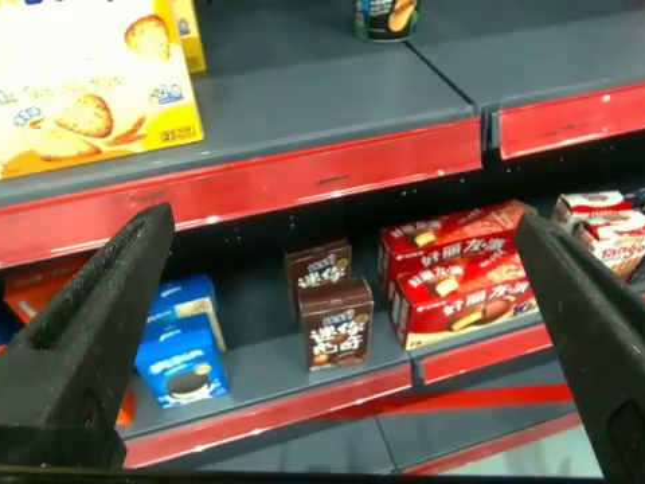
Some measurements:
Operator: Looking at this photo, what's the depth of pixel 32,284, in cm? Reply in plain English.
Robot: The camera is separated from pixel 32,284 by 55.0 centimetres.
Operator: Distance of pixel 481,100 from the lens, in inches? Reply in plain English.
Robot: The camera is separated from pixel 481,100 by 14.5 inches.
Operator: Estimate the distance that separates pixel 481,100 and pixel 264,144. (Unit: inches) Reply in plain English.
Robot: distance from pixel 481,100 to pixel 264,144 is roughly 7.1 inches
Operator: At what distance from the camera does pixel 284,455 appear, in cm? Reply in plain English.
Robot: The depth of pixel 284,455 is 93.4 centimetres.
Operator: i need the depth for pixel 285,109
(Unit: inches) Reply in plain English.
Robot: The estimated depth of pixel 285,109 from the camera is 14.4 inches.
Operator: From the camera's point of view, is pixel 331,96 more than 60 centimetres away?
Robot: nope
